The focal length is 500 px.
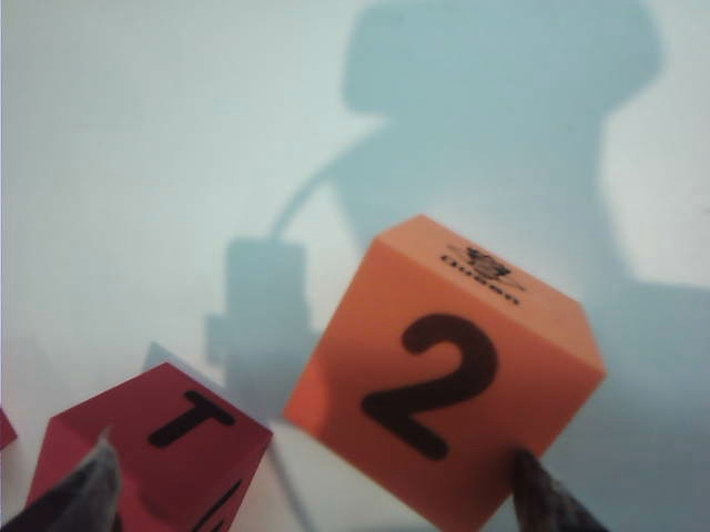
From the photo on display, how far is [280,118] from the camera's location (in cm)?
16.5

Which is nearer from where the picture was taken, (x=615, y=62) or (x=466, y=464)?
(x=466, y=464)

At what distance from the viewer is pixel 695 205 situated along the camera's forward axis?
0.429ft

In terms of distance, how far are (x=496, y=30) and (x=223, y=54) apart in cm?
8.8

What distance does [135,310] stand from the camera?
0.20 meters

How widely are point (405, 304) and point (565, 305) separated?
2.01 inches

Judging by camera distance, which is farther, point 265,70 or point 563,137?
point 265,70

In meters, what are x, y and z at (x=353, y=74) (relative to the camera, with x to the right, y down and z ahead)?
(-0.002, -0.058, 0.155)

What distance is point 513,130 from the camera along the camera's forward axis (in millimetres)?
142

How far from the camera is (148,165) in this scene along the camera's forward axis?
18.6cm

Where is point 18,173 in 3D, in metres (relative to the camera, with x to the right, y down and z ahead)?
(-0.141, -0.038, 0.208)

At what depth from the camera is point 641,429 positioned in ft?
0.47

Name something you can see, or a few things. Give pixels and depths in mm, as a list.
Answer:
- orange block (444, 376): 108 mm

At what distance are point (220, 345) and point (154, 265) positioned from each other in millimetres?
40

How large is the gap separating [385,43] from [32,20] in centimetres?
14.3

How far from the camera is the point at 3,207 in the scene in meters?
0.21

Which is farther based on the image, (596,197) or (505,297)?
(596,197)

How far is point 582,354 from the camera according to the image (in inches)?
3.91
